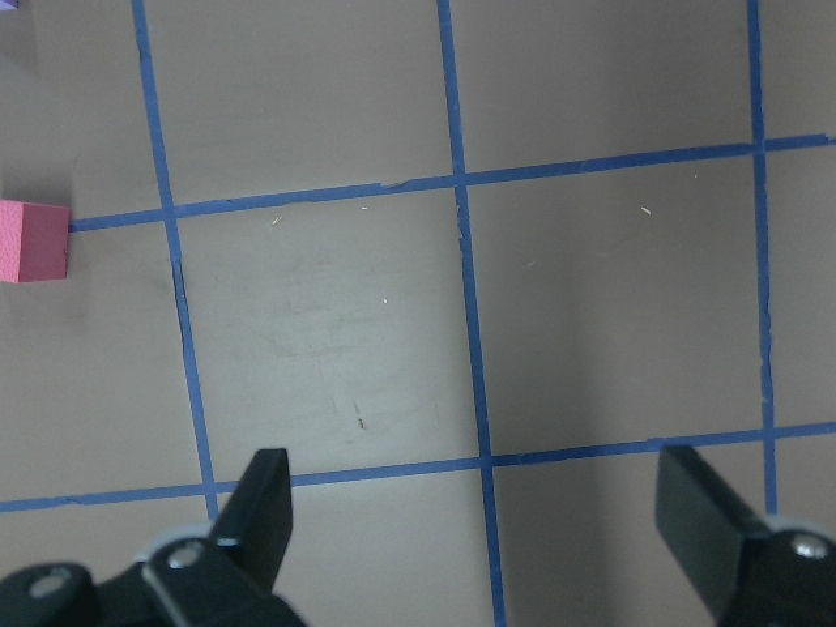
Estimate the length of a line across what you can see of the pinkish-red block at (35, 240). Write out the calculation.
True span ~ 5.8 cm
Edge pixels: (35, 204), (35, 280)
Span in pixels = 280 - 204 = 76 px
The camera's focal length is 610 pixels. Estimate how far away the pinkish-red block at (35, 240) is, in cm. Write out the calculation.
Depth = focal length * true span / span in pixels = 610 * 5.8 / 76 = 46.6 cm
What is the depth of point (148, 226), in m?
0.505
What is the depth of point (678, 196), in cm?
49.7
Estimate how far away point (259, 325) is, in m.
0.514
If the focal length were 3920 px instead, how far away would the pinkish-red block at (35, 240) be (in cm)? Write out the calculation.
Depth = focal length * true span / span in pixels = 3920 * 5.8 / 76 = 299.2 cm
